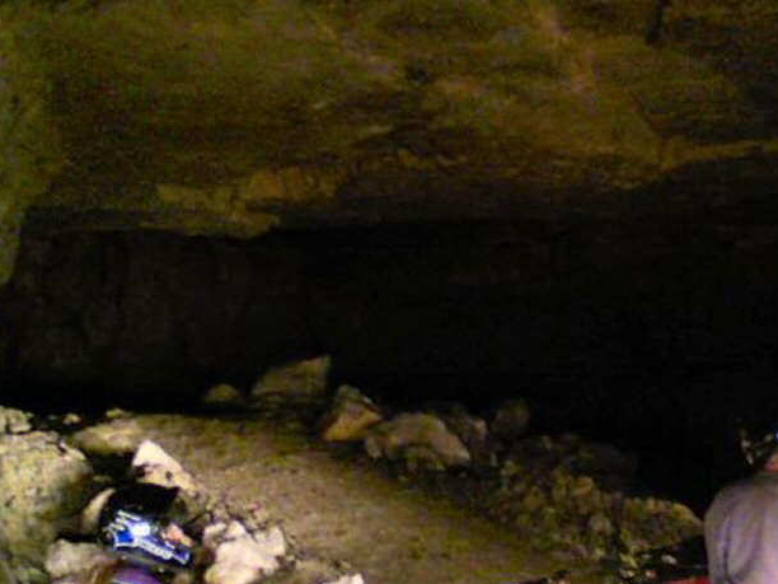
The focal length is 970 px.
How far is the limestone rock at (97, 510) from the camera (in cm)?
618.4
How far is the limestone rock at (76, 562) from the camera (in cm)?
588.1
